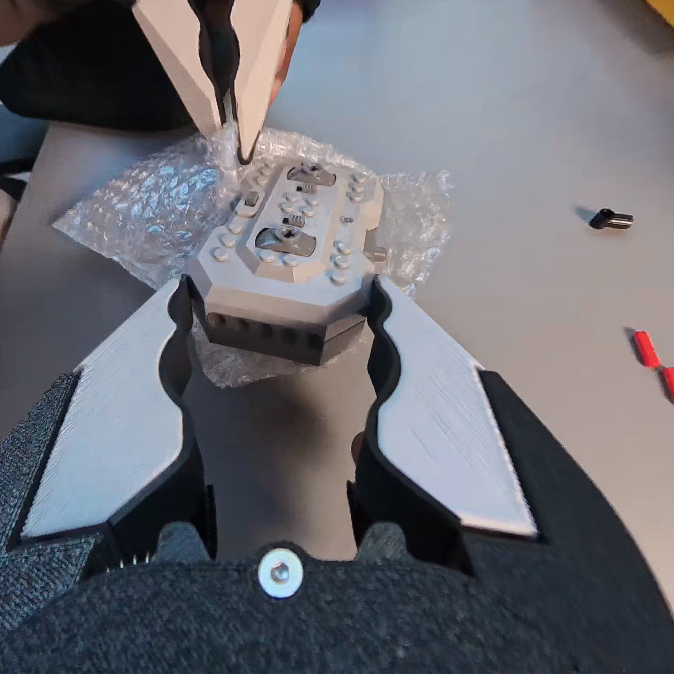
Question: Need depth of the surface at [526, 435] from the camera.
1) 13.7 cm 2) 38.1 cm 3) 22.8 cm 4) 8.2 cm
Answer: 4) 8.2 cm

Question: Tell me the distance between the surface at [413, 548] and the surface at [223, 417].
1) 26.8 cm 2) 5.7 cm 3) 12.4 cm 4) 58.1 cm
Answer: 3) 12.4 cm

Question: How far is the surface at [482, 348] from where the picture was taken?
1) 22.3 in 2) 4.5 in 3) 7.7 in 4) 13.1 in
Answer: 3) 7.7 in

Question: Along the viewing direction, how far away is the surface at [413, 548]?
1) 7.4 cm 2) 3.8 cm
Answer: 1) 7.4 cm

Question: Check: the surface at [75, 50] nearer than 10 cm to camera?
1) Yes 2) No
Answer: 2) No

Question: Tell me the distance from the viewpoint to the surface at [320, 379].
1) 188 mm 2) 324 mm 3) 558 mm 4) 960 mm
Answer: 1) 188 mm

